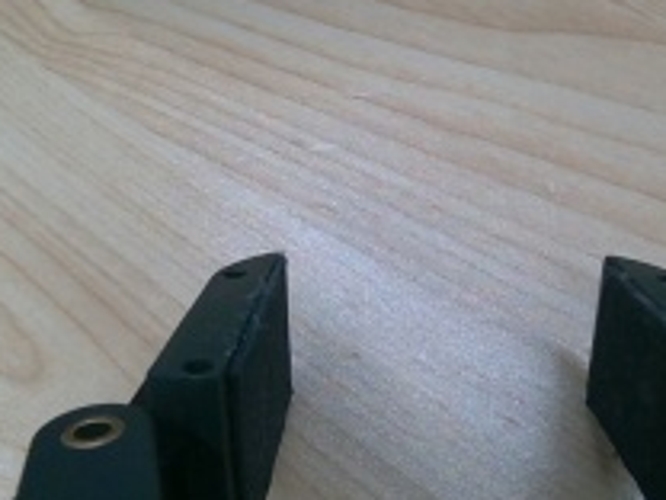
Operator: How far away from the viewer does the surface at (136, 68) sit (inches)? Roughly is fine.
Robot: 6in
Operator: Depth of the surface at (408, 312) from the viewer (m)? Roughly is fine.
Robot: 0.11m
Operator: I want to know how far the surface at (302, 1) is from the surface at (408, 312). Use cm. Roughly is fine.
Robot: 8cm
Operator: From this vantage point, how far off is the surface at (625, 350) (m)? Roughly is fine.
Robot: 0.08m
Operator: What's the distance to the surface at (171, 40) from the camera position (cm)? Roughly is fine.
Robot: 15cm
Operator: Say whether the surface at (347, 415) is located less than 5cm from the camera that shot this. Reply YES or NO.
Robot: NO
